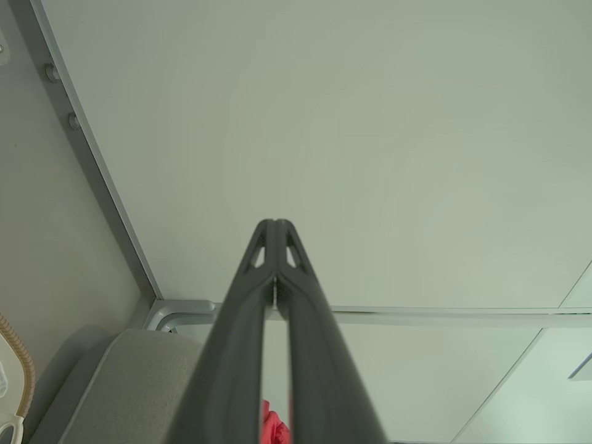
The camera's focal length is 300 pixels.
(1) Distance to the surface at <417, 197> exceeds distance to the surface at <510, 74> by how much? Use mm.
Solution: 149 mm
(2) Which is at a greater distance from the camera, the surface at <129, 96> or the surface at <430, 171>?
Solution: The surface at <430, 171>
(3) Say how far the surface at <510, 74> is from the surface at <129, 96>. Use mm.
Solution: 656 mm
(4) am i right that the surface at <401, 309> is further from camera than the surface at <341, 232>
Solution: Yep
